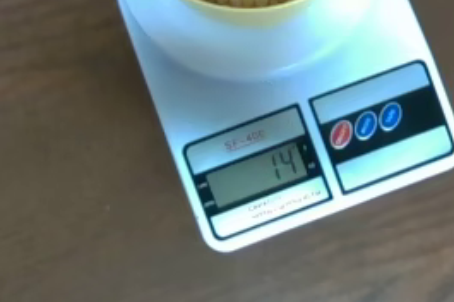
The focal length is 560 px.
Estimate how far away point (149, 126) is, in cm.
32.6
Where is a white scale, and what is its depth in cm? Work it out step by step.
Position in the image: (307, 115)
Opposite edges: (153, 98), (407, 5)
Span in the image = sqrt((407 - 153)^2 + (98 - 5)^2) = 270 px
True span ≈ 14.9 cm
Depth = focal length * true span / span in the image = 560 * 14.9 / 270 = 30.9 cm
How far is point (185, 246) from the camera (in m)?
0.318
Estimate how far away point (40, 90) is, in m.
0.329
